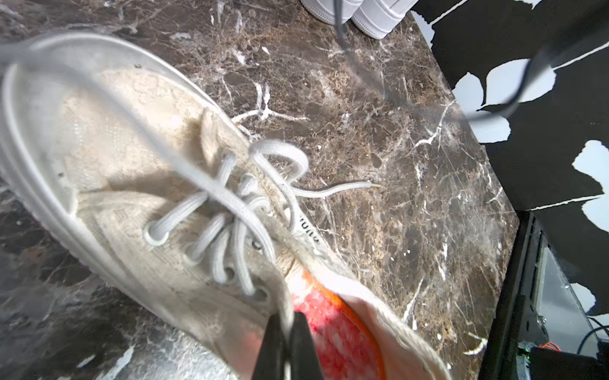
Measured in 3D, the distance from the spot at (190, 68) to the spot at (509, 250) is 509 mm.
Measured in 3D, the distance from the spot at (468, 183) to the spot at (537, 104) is 212 mm.
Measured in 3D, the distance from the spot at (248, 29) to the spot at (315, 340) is 229 mm.
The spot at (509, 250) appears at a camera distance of 428 mm.
